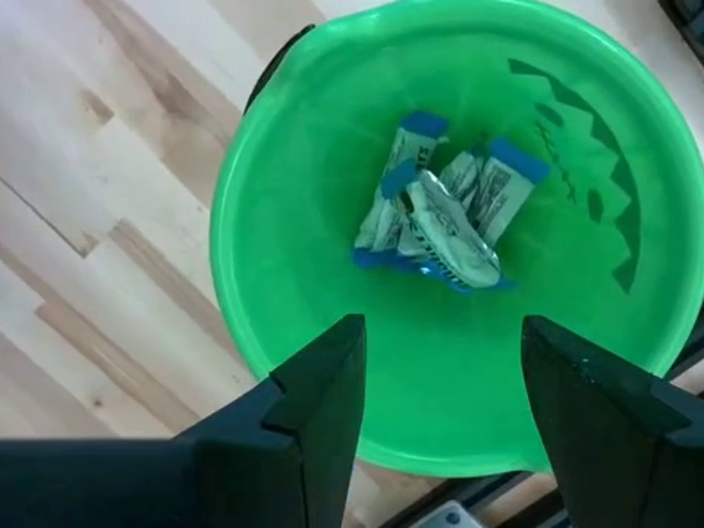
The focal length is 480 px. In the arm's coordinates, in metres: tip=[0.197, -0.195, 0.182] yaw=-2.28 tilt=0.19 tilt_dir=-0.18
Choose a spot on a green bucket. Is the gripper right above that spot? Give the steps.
Green bucket: pixel (503, 65)
Spot straight below the gripper: (457, 242)
Gap right in the image ~ 0.015 m
Gap up in the image ~ 0.076 m
Image right, in the arm's axes = (cos(yaw), sin(yaw)) = (cos(-2.28), sin(-2.28)) = (-0.651, -0.759)
Image up, in the arm's axes = (-sin(yaw), cos(yaw)) = (0.759, -0.651)
Move = gap right * image right + gap up * image up = 0.015 * (-0.651, -0.759) + 0.076 * (0.759, -0.651) = (0.048, -0.061) m
Target = tip + move = (0.197, -0.195) + (0.048, -0.061) = (0.245, -0.256) m
Distance to move = sqrt(0.048**2 + (-0.061)**2) = 0.078 m
Lined up (within 0.02 m)? 0.078 >= 0.02, so no
